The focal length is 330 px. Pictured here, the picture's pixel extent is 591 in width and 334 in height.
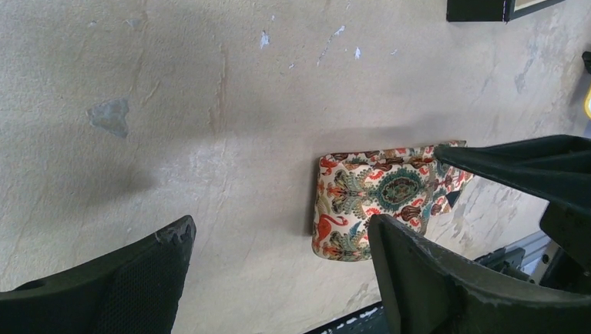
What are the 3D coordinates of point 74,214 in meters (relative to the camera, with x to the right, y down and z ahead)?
(-0.100, 0.021, 0.152)

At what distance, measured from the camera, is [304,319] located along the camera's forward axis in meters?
0.277

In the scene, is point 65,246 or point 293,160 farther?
point 293,160

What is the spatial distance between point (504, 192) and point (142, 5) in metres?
0.483

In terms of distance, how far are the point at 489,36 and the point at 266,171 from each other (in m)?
0.258

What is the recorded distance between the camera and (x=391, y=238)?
0.424 ft

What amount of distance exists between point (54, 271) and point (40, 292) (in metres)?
0.108

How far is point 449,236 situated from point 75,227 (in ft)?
1.238

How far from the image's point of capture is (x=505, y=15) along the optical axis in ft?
0.733

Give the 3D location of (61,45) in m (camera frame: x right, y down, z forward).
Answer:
(-0.091, -0.047, 0.130)

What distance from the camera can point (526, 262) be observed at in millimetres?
614

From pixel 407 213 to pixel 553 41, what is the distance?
1.138 ft

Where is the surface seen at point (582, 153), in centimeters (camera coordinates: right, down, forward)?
(14.8, -0.7, 16.4)

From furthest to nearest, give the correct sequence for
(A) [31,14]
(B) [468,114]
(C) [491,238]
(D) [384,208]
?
(C) [491,238]
(B) [468,114]
(D) [384,208]
(A) [31,14]

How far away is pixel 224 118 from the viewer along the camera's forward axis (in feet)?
0.586

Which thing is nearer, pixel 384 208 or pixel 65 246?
pixel 65 246

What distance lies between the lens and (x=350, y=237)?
21.1cm

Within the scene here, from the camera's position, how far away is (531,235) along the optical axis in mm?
596

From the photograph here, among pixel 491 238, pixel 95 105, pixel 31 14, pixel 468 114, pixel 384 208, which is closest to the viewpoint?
pixel 31 14

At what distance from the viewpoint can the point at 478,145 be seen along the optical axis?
14.18 inches

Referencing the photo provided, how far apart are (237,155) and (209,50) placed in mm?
59

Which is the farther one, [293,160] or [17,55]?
[293,160]

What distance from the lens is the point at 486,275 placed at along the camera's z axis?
0.262 feet
